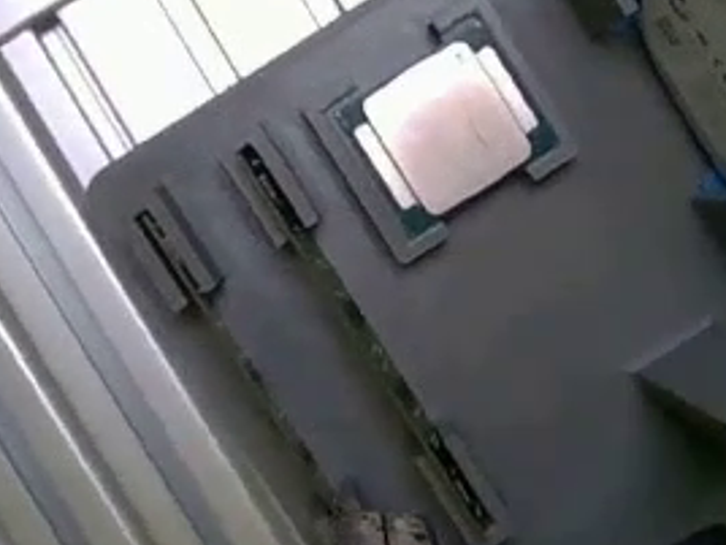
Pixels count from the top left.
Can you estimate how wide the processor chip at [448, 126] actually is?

49 mm

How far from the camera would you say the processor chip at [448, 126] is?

320 mm

